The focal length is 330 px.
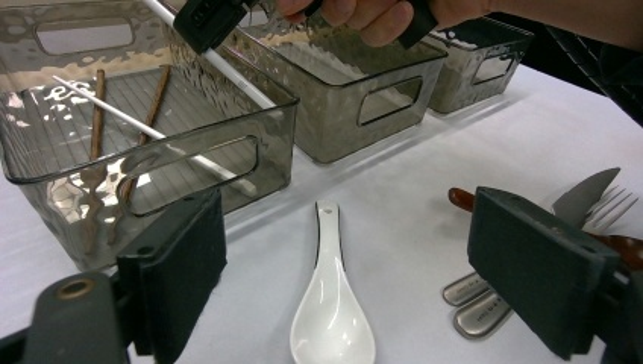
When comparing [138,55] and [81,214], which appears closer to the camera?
[81,214]

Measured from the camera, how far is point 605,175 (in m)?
0.278

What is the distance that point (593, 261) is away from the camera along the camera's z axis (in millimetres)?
61

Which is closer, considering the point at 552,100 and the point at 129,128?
the point at 129,128

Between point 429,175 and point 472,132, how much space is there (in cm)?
10.5

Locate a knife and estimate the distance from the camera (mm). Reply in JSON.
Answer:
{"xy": [584, 199], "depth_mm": 260}

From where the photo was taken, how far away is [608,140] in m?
0.381

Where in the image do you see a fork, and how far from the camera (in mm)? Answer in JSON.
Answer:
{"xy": [614, 207], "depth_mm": 280}

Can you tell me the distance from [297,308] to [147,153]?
117 millimetres

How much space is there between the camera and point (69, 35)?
0.326 metres

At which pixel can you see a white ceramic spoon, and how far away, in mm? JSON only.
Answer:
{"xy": [331, 319], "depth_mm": 173}

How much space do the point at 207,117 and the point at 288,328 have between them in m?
0.224

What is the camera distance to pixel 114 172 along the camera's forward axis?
161 mm

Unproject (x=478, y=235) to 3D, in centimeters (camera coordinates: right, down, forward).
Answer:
(4.5, 1.5, 9.3)

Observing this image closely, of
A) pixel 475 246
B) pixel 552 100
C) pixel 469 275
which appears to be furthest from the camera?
pixel 552 100

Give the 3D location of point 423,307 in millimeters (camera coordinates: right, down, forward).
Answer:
(62, 75, 198)

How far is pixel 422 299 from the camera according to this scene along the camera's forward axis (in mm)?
202

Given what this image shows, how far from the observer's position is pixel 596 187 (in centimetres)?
26.9

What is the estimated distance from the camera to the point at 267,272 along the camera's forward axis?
20.5 centimetres
